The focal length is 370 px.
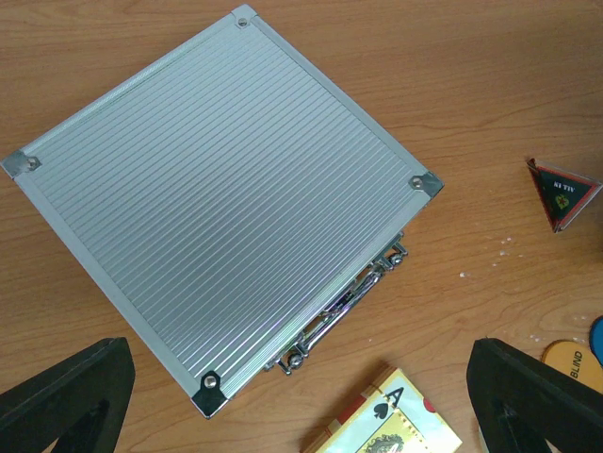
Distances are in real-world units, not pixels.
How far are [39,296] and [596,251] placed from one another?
0.454 metres

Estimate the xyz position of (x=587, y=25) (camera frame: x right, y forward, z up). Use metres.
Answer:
(0.307, 0.388, 0.214)

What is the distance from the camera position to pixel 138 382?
0.258m

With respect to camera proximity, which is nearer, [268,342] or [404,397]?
[268,342]

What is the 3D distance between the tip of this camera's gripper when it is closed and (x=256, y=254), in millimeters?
130

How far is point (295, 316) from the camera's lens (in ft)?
0.699

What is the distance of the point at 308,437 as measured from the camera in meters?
0.258

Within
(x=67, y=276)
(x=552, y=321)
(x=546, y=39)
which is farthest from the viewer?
(x=546, y=39)

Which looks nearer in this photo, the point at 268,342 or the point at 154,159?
the point at 268,342

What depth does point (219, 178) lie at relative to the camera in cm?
23.4

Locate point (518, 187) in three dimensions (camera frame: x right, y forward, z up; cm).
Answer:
(19.8, 32.8, 3.7)

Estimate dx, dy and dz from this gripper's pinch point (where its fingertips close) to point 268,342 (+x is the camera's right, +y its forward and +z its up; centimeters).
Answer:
(-1.8, 11.3, -3.0)

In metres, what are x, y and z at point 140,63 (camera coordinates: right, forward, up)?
(-0.141, 0.328, 0.148)

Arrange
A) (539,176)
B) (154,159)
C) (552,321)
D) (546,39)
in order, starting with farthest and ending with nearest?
(546,39) > (539,176) > (552,321) > (154,159)

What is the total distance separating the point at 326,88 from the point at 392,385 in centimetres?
21.1

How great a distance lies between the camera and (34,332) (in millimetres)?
261

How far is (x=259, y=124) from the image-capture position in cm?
24.6

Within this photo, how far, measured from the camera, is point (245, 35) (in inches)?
10.49

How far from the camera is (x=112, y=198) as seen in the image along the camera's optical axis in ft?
0.738

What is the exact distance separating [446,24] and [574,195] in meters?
0.208

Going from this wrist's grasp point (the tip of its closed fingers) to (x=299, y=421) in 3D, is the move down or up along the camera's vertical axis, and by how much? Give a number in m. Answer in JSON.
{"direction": "down", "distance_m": 0.103}

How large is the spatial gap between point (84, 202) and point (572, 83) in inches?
17.65

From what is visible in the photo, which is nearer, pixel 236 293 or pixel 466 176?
pixel 236 293

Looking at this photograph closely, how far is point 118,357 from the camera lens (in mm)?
88

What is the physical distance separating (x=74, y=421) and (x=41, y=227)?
0.262 metres

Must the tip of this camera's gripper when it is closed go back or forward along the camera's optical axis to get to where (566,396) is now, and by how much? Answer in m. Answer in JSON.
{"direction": "back", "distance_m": 0.033}
